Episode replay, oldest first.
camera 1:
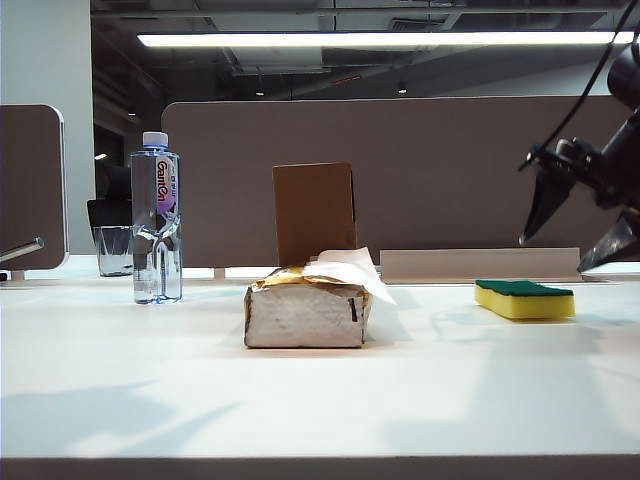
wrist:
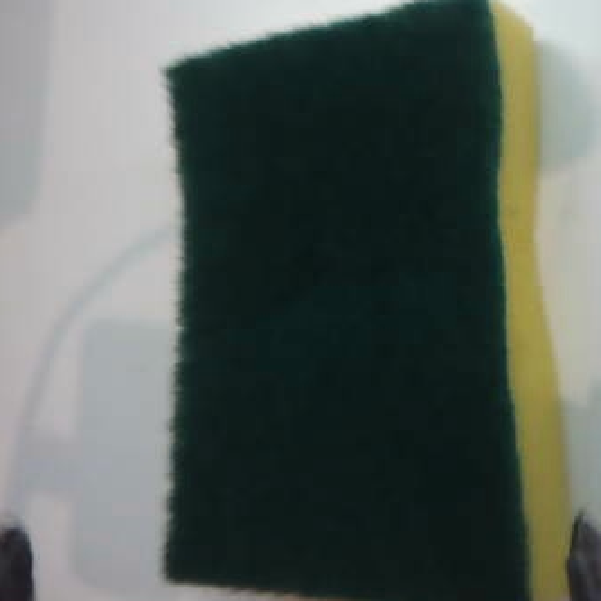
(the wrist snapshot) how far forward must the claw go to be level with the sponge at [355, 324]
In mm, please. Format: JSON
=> {"answer_mm": 52}
